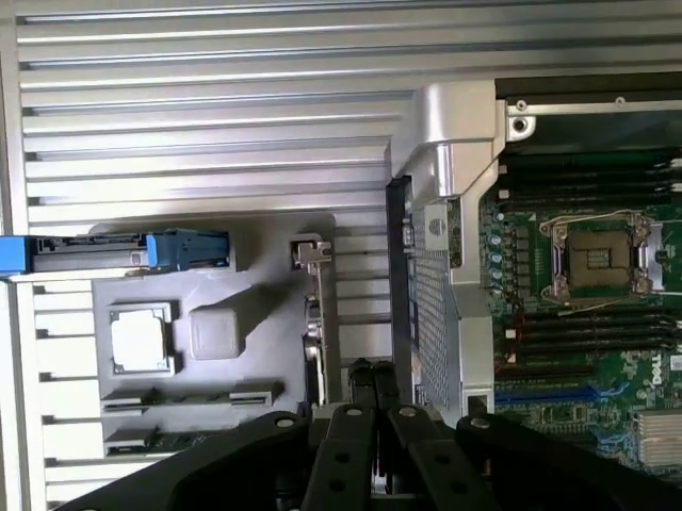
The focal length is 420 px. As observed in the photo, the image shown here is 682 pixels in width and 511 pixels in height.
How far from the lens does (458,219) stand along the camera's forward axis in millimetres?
224

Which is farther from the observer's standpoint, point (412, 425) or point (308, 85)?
point (308, 85)

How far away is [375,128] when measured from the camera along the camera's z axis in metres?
0.368

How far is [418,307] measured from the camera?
31.7 centimetres

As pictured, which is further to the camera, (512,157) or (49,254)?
(512,157)

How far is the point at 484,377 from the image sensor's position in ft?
0.684

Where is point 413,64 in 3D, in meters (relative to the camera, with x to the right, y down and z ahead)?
(0.065, -0.172, 0.366)

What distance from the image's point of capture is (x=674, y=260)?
0.357 m

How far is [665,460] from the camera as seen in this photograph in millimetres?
354

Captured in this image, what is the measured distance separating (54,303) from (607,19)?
0.554m

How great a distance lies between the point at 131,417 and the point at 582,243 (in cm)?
42.3

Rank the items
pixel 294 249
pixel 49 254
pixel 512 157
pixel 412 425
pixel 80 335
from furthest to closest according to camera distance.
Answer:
pixel 80 335 > pixel 512 157 > pixel 294 249 > pixel 49 254 > pixel 412 425

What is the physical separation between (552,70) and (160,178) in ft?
1.180

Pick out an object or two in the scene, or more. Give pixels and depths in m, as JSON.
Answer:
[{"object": "ram", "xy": [159, 439], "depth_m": 0.365}]

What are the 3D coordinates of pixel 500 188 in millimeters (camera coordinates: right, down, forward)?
(132, -59, 345)

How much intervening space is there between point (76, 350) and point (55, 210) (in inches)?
5.08

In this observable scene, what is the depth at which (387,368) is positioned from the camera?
148 millimetres

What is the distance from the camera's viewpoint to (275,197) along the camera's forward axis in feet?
1.219
